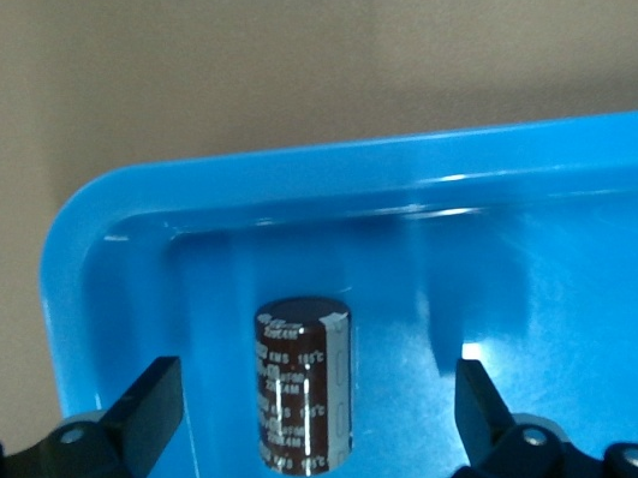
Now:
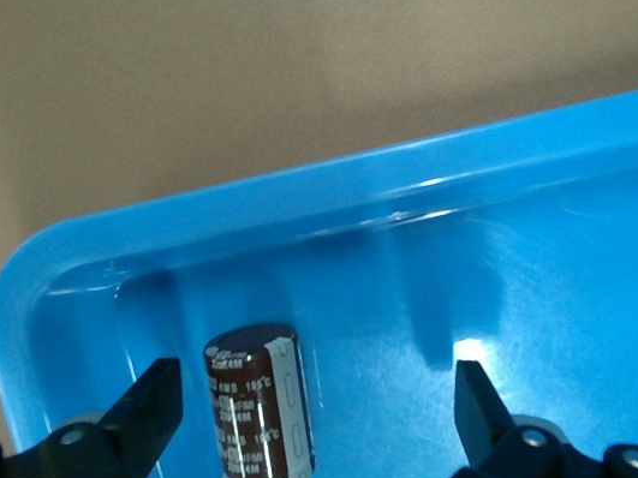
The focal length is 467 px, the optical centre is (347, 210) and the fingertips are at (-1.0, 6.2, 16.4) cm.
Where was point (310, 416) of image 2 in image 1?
[353, 396]
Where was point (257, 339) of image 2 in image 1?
[312, 312]
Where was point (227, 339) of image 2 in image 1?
[281, 307]
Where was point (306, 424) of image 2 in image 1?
[350, 404]
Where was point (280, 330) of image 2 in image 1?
[334, 306]
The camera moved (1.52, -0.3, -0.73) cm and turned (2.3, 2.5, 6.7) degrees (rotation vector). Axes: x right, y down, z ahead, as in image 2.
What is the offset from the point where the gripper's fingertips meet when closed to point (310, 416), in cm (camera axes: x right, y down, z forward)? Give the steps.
Same point in image 1: (353, 396)
Lens distortion: small
Without the rotation = (353, 396) rotated by (-2.3, -2.5, -6.7) degrees = (356, 417)
Disparity in x = 356 - 310 = 46 px
Pixels from centre = 356 - 347 = 9 px
Depth = (focal length * move right - pixels from centre * move ahead) / disparity = (467 * 1.52 - 9 * (-0.73)) / 46 = (709.84 - (-6.57)) / 46 = 716.41 / 46 = 15.6 cm
Right of the camera = (x - centre x) * depth / focal length = (310 - 347) * 15.6 / 467 = -1.2 cm
Down from the camera = (y - centre y) * depth / focal length = (416 - 210) * 15.6 / 467 = 6.9 cm
Offset = (right, down, depth) - fingertips = (-1.2, 6.9, 15.6) - (-1.0, 6.2, 16.4) = (-0.2, 0.7, -0.8) cm
Is that point where the fingertips would close? yes
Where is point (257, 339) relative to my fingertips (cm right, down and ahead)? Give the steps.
Same point in image 1: (312, 312)
Lens distortion: small
Without the rotation = (312, 312) rotated by (-2.3, -2.5, -6.7) degrees = (304, 337)
Disparity in x = 304 - 257 = 47 px
Pixels from centre = 304 - 347 = -43 px
Depth = (focal length * move right - pixels from centre * move ahead) / disparity = (467 * 1.52 - (-43) * (-0.73)) / 47 = (709.84 - 31.39) / 47 = 678.45 / 47 = 14.4 cm
Right of the camera = (x - centre x) * depth / focal length = (257 - 347) * 14.4 / 467 = -2.8 cm
Down from the camera = (y - centre y) * depth / focal length = (339 - 210) * 14.4 / 467 = 4.0 cm
Offset = (right, down, depth) - fingertips = (-2.8, 4.0, 14.4) - (-1.0, 6.2, 16.4) = (-1.8, -2.2, -2.0) cm
Is that point where the fingertips would close? no
